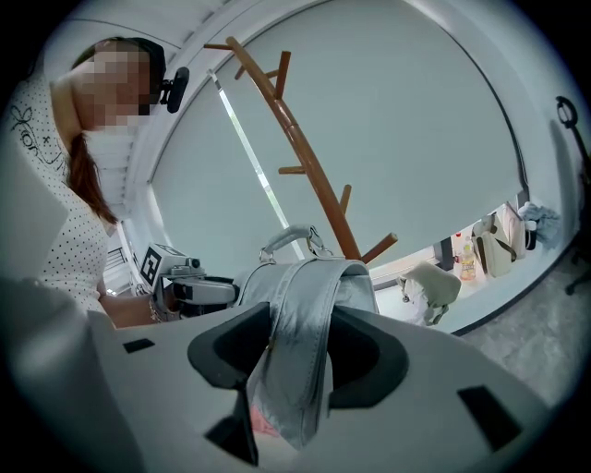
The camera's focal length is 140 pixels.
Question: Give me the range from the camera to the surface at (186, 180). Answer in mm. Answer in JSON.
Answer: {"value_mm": 1037}

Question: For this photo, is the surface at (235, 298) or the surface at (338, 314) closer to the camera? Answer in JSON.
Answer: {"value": "surface at (338, 314)"}

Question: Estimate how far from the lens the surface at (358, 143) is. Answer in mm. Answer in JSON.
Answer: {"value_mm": 580}

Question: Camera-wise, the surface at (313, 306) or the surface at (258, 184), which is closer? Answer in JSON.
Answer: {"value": "surface at (313, 306)"}

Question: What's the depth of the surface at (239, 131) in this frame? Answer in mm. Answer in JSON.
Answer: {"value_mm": 763}

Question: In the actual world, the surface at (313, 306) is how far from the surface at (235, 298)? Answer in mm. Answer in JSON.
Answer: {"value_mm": 127}

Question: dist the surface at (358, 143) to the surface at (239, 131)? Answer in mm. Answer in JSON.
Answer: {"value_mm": 745}

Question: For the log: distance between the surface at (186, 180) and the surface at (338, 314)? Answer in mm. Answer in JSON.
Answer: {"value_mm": 1506}

